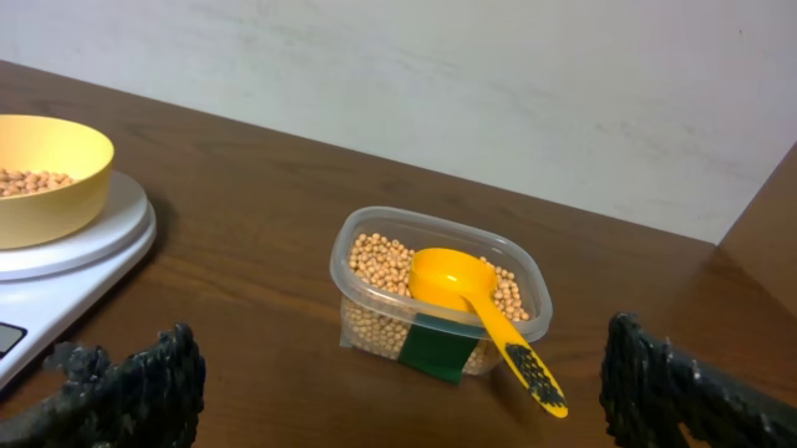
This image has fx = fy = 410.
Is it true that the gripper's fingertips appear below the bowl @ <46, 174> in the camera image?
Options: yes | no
yes
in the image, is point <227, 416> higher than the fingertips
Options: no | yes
no
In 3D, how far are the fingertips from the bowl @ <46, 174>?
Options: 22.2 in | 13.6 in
13.6 in
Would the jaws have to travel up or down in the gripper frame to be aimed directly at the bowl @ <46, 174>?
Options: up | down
down
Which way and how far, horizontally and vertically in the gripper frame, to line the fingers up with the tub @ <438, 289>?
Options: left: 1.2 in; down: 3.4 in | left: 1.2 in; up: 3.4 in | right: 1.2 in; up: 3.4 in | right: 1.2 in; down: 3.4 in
right: 1.2 in; down: 3.4 in
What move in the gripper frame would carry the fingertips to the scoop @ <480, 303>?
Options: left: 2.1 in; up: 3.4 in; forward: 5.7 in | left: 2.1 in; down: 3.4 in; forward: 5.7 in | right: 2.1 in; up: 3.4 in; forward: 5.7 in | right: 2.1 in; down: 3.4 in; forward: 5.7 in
right: 2.1 in; down: 3.4 in; forward: 5.7 in
